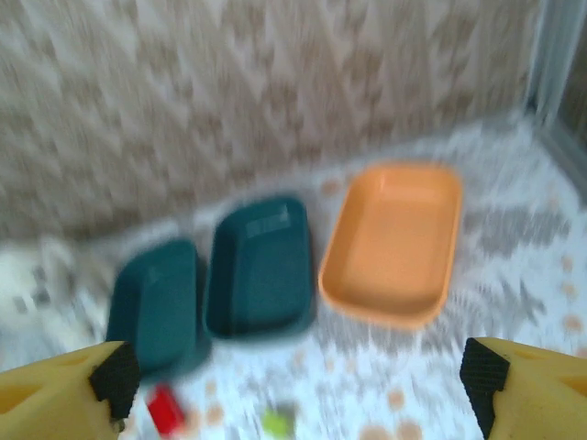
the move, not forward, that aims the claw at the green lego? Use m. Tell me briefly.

Just 0.020 m left and 0.333 m down.

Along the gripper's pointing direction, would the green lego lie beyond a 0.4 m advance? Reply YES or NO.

NO.

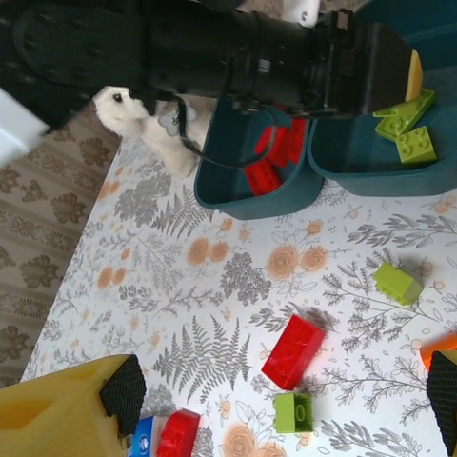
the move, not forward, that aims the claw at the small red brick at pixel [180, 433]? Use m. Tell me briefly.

Just 0.107 m left and 0.290 m down.

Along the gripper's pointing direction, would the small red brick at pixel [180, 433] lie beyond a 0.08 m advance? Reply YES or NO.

YES.

